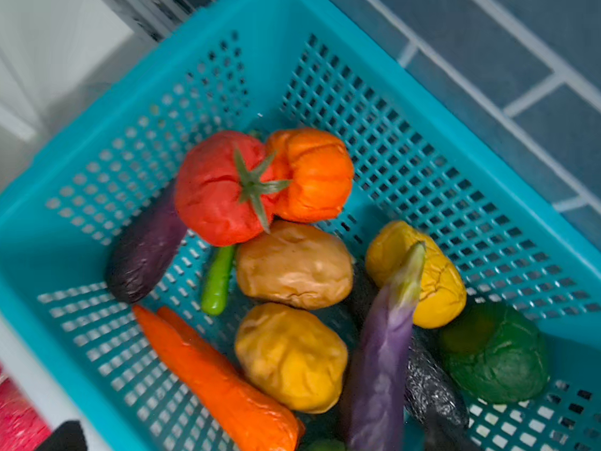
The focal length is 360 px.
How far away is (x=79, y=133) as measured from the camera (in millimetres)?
199

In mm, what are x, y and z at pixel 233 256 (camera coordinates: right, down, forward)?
(-55, 24, 285)

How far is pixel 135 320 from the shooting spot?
254 millimetres

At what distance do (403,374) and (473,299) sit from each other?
0.106m

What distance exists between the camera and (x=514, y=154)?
24.2cm

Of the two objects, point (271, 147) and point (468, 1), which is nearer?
point (468, 1)

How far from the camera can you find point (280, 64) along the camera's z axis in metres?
0.292

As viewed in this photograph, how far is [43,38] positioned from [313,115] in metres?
0.263

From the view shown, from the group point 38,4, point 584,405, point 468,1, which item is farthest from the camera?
point 38,4

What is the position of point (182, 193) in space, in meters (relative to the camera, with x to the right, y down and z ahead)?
(-0.080, -0.019, 0.234)

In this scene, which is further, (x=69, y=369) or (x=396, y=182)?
(x=396, y=182)

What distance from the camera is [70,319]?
0.197 meters

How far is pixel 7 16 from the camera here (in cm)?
30.7

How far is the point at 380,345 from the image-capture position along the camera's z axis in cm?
25.0

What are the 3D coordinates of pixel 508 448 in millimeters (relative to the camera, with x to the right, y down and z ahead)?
(135, 139, 262)

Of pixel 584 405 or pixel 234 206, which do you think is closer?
pixel 234 206

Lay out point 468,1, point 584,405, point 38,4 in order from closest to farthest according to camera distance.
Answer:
point 468,1 → point 584,405 → point 38,4

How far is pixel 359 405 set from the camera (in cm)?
24.6

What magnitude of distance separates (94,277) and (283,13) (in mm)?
228

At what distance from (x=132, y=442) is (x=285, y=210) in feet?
0.557

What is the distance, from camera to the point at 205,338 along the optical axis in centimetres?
28.3

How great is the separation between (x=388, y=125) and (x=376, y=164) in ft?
0.115

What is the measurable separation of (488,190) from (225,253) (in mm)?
185
